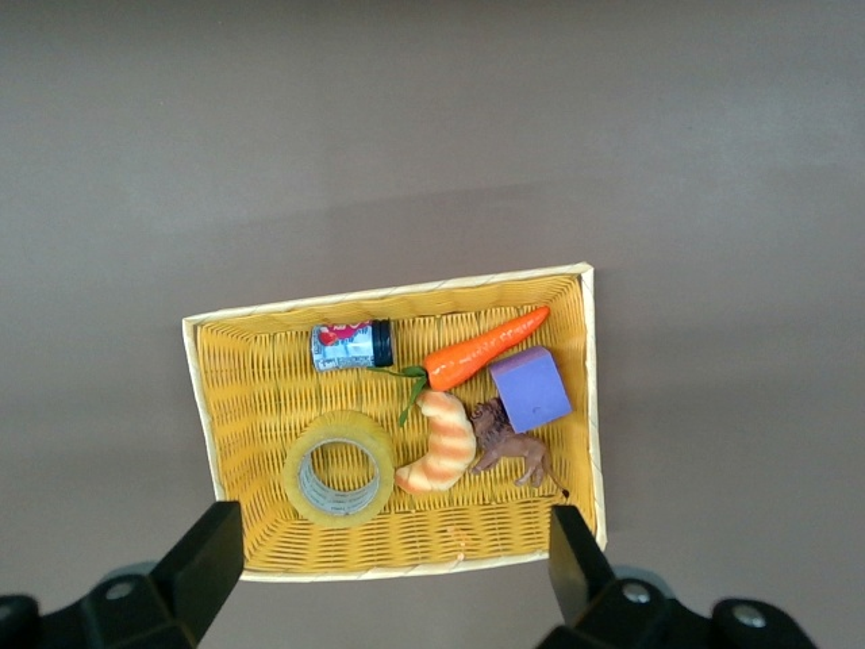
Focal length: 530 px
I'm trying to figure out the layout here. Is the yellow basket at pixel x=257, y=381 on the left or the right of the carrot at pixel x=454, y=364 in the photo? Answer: Left.
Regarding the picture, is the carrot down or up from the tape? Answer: Up.
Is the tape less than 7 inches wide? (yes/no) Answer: Yes.
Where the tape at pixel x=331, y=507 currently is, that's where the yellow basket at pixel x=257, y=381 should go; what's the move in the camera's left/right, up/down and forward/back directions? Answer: Right by 3.3 inches, down by 5.1 inches and back by 0.6 inches.
